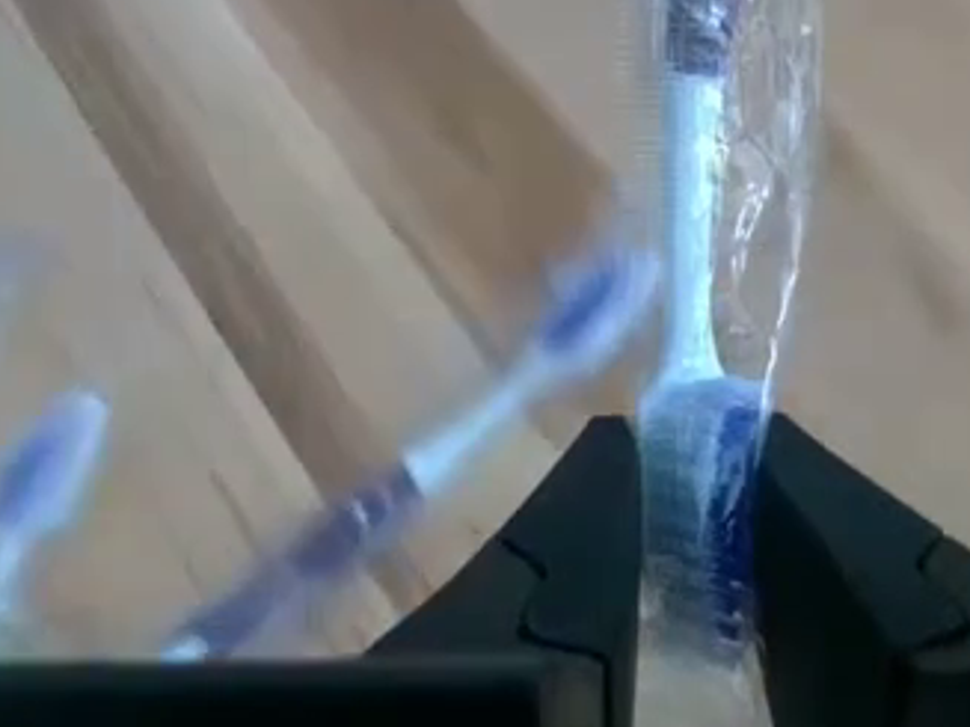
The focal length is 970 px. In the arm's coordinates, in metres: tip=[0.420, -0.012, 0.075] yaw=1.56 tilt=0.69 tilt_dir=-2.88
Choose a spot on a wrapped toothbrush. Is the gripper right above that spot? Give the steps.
Wrapped toothbrush: pixel (698, 105)
Spot straight below the gripper: (700, 446)
Error right in the picture ≈ 0.002 m
Error up in the picture ≈ 0.038 m
Picture right, in the arm's axes = (cos(yaw), sin(yaw)) = (cos(1.56), sin(1.56)) = (0.011, 1.000)
Picture up, in the arm's axes = (-sin(yaw), cos(yaw)) = (-1.000, 0.011)
Move = error right × picture right + error up × picture up = 0.002 × (0.011, 1.000) + 0.038 × (-1.000, 0.011) = (-0.038, 0.002) m
Target = tip + move = (0.420, -0.012) + (-0.038, 0.002) = (0.382, -0.010) m
Distance to move = √((-0.038)² + 0.002²) = 0.038 m
Lined up (within 0.02 m)? 0.038 ≥ 0.02, so no
